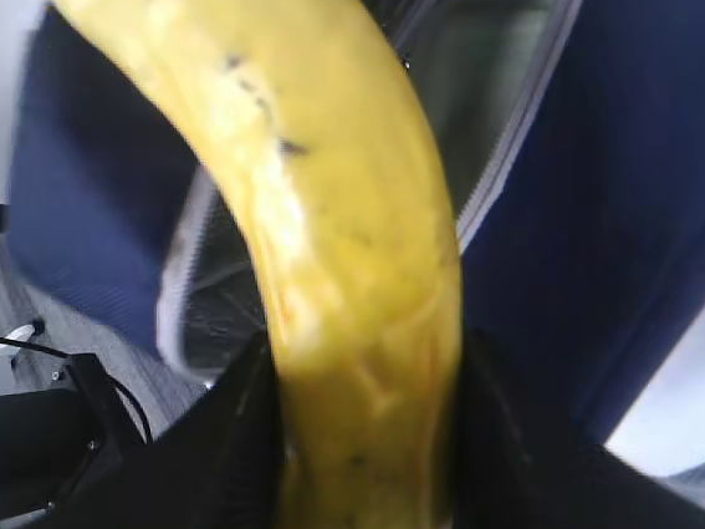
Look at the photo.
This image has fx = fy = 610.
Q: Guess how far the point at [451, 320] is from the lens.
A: Estimated at 9.6 centimetres.
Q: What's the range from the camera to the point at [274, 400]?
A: It's 10.3 centimetres away.
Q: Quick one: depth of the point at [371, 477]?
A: 9.6 centimetres.
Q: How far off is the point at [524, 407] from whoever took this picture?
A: Roughly 8.7 centimetres from the viewpoint.
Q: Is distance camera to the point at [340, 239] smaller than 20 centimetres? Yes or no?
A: Yes
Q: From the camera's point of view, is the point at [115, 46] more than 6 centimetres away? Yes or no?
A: Yes
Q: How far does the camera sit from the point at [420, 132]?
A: I'd estimate 9.2 centimetres.
